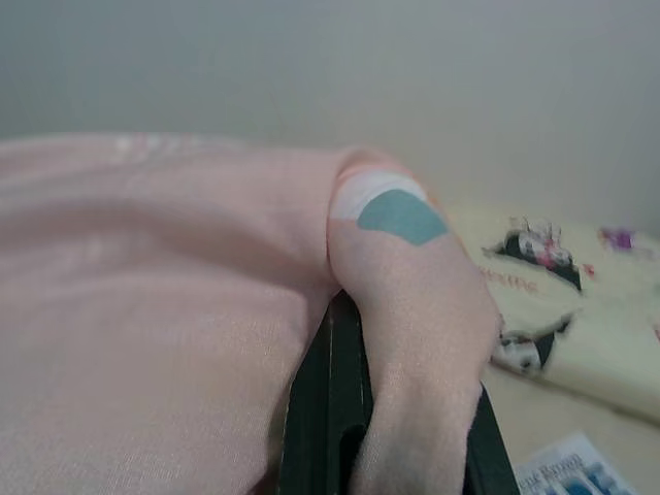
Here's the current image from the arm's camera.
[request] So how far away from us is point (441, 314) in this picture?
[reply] Around 7.2 centimeters.
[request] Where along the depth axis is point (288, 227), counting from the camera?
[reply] Around 10.4 centimeters.
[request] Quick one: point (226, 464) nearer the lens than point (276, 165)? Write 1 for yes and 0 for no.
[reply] 1
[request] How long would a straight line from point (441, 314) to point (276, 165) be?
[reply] Around 6.5 centimeters.
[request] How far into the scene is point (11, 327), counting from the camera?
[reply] Around 10.4 centimeters.
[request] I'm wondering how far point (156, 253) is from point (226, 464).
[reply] Around 6.4 centimeters.
